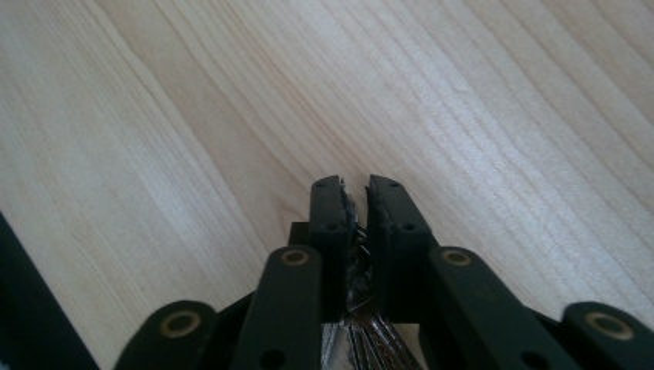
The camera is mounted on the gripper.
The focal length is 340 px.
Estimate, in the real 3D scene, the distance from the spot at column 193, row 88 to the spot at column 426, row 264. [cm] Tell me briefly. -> Looks like 10.5 cm.
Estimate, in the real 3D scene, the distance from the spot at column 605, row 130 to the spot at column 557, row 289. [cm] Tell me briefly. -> Looks like 5.3 cm.
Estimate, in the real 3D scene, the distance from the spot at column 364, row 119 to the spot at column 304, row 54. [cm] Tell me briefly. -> Looks like 3.2 cm.
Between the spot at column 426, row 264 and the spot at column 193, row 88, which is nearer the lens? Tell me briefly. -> The spot at column 426, row 264 is closer.
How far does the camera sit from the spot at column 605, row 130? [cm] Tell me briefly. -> Approximately 10.5 cm.
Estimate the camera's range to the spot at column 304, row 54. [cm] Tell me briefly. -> It's about 12.0 cm away.
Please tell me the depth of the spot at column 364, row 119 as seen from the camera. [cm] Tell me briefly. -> Estimated at 11.7 cm.
